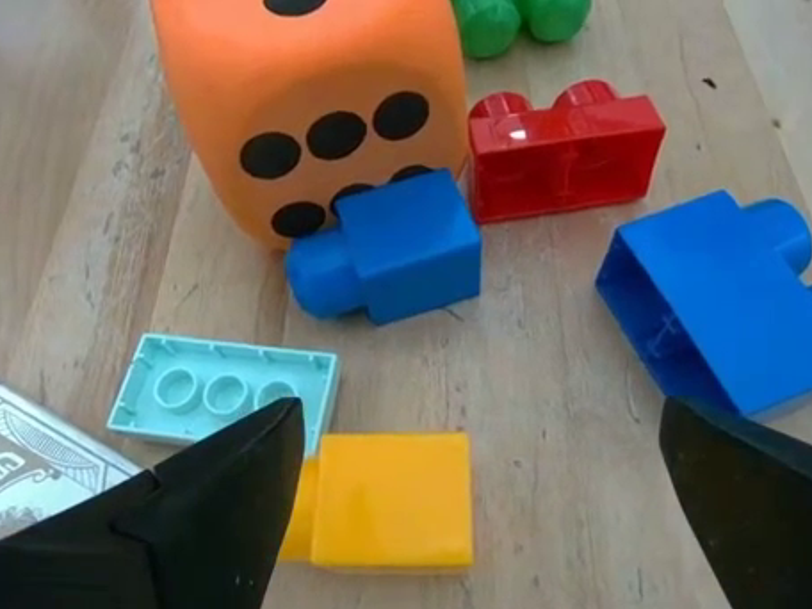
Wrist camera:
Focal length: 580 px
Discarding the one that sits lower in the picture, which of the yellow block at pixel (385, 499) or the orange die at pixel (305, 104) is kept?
the orange die

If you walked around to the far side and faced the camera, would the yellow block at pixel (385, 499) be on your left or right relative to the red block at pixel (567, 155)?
right

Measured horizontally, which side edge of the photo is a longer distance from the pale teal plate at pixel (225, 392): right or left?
right

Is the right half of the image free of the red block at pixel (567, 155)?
no

